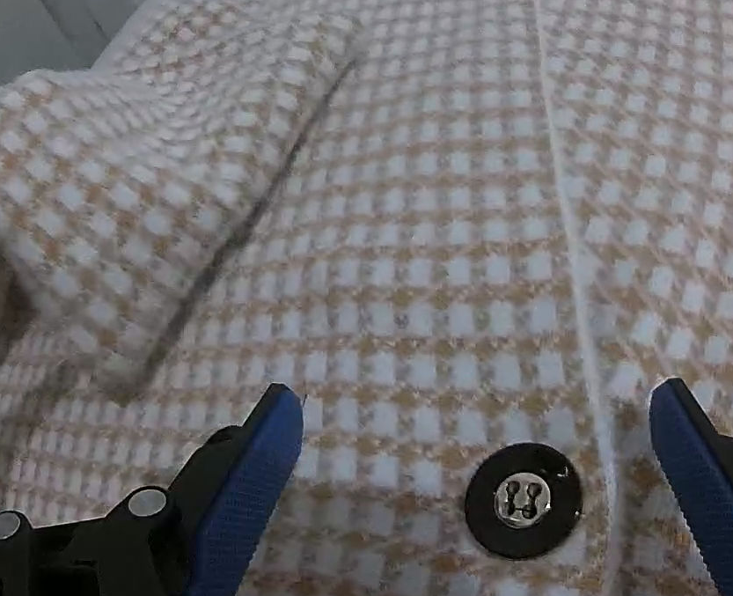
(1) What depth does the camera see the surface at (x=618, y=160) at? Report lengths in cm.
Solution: 14 centimetres
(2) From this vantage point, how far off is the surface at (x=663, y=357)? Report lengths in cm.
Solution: 11 centimetres
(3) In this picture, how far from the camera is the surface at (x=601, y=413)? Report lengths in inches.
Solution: 4 inches
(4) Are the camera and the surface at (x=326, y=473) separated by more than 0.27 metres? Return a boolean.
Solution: False
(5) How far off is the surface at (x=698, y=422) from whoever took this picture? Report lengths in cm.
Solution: 8 centimetres
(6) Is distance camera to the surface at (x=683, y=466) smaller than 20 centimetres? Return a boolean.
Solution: True
